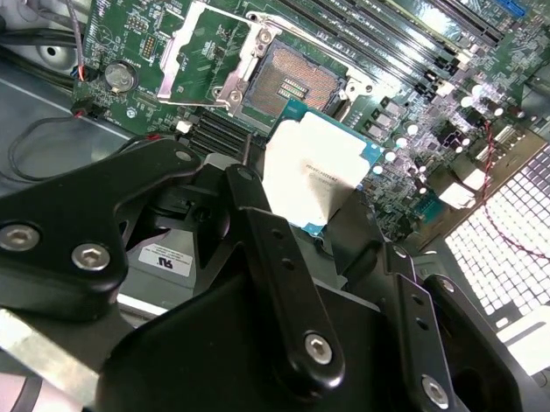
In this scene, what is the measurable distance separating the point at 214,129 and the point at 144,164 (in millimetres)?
178

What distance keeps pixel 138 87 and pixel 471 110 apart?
24.7 cm

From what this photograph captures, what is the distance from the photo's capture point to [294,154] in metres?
0.143

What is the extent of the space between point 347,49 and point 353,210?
13.8 centimetres

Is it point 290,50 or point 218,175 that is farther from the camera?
point 290,50

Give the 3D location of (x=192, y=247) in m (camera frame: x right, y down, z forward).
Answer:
(-0.053, 0.027, 0.220)

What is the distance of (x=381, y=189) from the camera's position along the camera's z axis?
0.979ft

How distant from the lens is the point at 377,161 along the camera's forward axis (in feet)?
0.921

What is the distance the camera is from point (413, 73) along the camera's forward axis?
9.47 inches

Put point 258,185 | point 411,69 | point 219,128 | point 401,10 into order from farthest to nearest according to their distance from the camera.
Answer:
point 219,128, point 411,69, point 401,10, point 258,185

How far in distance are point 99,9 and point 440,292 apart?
0.836 feet

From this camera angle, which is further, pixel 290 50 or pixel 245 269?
pixel 290 50

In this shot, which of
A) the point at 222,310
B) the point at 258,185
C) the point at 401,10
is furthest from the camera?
the point at 401,10

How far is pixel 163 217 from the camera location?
10.3 cm

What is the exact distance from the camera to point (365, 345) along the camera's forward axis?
0.258 ft

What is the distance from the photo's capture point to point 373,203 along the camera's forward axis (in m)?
0.308

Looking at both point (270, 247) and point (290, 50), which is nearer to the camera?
point (270, 247)

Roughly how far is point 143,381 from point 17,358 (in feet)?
0.088

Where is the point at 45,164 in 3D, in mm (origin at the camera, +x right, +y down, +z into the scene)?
(-140, -26, 209)

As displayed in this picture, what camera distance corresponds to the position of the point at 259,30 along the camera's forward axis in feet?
0.728

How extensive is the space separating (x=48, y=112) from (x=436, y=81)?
0.896 ft

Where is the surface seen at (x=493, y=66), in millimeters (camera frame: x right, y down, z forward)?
(151, -97, 238)

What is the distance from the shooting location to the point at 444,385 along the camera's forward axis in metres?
0.070
